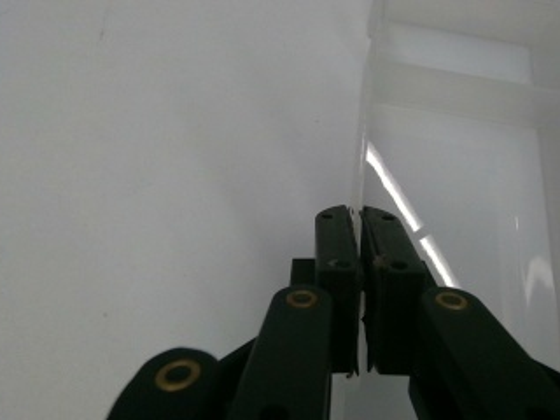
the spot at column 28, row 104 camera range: 5.4 inches
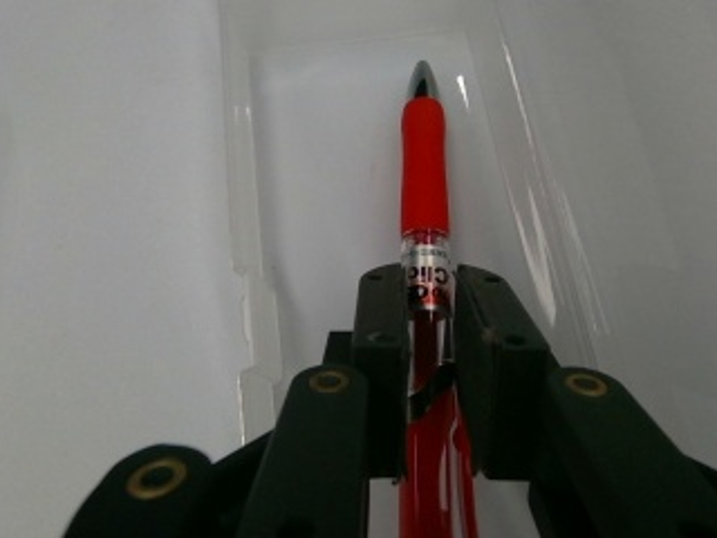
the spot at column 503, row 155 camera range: 5.3 inches
